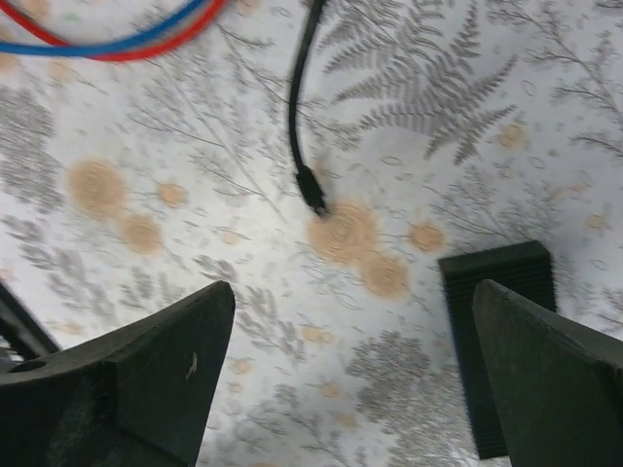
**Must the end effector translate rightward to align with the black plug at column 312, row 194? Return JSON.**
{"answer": false}

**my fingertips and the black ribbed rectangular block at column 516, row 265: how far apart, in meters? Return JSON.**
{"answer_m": 0.141}

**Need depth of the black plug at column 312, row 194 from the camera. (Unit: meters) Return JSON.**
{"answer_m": 0.269}

